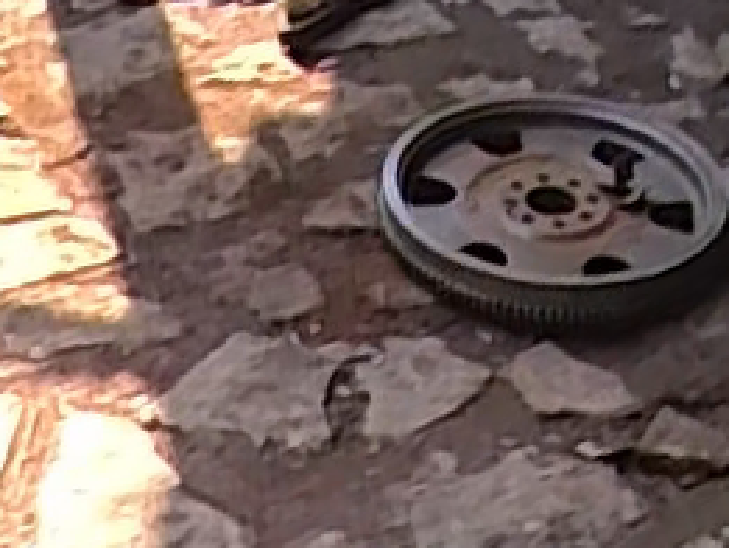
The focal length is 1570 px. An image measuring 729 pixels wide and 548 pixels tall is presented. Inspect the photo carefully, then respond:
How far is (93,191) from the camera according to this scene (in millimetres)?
1491

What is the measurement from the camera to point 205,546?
1146 millimetres

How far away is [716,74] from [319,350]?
59.2 cm

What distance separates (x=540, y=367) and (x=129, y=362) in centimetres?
34.1

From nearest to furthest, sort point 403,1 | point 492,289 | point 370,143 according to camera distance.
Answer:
1. point 492,289
2. point 370,143
3. point 403,1

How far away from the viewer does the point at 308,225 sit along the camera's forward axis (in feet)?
4.802

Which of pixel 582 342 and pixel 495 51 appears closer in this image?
pixel 582 342

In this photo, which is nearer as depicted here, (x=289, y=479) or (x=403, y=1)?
(x=289, y=479)

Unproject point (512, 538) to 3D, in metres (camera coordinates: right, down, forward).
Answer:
(0.107, 0.191, 1.157)

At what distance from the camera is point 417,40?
1.704m

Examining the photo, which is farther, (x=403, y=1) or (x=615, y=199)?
(x=403, y=1)

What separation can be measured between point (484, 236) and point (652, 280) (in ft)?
0.500

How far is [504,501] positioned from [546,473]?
4.5cm

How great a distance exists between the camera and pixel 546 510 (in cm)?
117.1

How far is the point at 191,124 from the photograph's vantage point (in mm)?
1582

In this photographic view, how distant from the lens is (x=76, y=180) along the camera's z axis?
150.3 cm

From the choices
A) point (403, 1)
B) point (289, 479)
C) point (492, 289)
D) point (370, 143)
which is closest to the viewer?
point (289, 479)

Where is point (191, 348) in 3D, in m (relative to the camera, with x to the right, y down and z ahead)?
(-0.145, 0.062, 1.320)

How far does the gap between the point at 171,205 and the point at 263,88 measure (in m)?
0.220

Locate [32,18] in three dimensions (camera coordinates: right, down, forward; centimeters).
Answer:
(-37.1, -28.5, 173.4)

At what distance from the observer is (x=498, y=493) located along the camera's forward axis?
119.1 cm

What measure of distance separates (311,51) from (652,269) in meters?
0.513

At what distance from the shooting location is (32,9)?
5.735ft
